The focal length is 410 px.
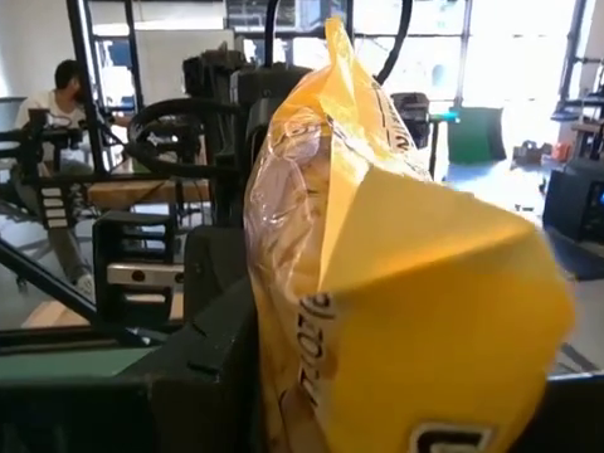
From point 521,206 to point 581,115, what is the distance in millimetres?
1159

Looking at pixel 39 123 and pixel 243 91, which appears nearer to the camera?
pixel 243 91

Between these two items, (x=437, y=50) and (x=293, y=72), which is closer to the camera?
(x=293, y=72)

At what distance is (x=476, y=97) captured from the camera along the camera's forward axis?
15.433 ft

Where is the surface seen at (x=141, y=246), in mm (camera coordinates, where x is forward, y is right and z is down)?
(188, -74, 9)

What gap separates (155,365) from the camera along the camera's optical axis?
0.06 metres

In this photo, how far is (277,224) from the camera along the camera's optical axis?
0.08 metres

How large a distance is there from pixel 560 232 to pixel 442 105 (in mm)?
2004

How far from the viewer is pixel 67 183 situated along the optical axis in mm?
1681

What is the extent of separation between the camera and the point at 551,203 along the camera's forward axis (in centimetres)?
369.7

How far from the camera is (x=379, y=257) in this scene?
55mm

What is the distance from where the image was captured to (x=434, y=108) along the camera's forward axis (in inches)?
190.83

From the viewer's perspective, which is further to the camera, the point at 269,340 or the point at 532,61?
the point at 532,61

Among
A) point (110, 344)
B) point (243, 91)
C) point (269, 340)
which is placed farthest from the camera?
point (110, 344)

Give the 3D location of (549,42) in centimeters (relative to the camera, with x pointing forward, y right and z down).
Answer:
(436.3, 261.2, -194.8)

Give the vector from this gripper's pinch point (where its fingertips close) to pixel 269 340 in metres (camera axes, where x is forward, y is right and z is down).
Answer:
(-0.033, -0.013, 0.003)

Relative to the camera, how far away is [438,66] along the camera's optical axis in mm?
4716

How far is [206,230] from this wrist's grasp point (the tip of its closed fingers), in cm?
8.1

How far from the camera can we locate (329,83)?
0.329ft

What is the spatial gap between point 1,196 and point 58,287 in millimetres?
2208

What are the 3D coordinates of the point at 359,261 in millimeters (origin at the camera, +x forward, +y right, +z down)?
(56, 8, 5)

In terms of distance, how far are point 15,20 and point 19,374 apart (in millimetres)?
4154

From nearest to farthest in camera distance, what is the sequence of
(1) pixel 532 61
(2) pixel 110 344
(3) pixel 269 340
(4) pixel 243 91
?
(3) pixel 269 340
(4) pixel 243 91
(2) pixel 110 344
(1) pixel 532 61

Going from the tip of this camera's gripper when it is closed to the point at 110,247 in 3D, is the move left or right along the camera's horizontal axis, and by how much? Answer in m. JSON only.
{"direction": "left", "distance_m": 0.095}

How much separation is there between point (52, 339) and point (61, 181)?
4.183 feet

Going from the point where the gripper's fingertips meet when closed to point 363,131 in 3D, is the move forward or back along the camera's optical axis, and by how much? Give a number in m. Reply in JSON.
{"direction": "back", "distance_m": 0.019}

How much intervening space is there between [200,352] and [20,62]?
458.2 cm
